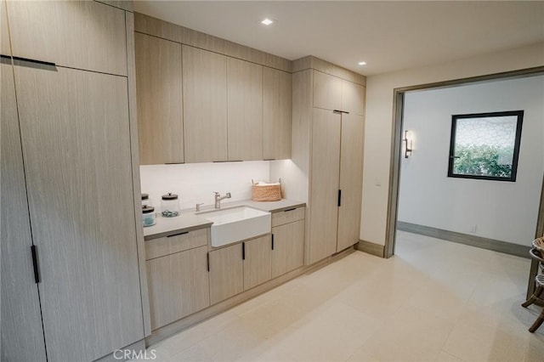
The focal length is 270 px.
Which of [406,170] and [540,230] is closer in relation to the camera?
[540,230]

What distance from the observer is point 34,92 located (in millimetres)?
1524

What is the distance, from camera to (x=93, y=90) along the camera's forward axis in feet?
5.64

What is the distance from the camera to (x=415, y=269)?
11.8 ft

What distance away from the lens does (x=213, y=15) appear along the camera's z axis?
7.09 ft

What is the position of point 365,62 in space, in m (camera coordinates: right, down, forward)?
(1.15, -1.45, 3.30)

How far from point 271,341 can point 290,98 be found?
2.60m

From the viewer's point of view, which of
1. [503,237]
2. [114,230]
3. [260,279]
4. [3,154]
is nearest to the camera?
[3,154]

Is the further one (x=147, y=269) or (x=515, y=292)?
(x=515, y=292)

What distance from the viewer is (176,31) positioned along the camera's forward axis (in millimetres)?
2320

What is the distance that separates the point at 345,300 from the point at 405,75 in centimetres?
294

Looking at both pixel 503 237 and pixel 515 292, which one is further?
pixel 503 237

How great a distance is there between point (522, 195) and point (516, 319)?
2.19 metres

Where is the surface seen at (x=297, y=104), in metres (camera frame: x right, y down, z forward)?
(0.31, -0.93, 3.30)

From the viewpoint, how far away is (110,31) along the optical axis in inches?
68.9

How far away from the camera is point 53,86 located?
1.58 meters

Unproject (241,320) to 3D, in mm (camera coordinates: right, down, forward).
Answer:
(-279, 1291, 2496)

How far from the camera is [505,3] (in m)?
1.95

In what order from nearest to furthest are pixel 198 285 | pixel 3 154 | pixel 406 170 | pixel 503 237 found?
pixel 3 154, pixel 198 285, pixel 503 237, pixel 406 170

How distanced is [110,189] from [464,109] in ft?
16.6

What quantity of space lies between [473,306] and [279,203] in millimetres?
2255

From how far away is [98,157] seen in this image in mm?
1763

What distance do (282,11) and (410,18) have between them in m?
1.03
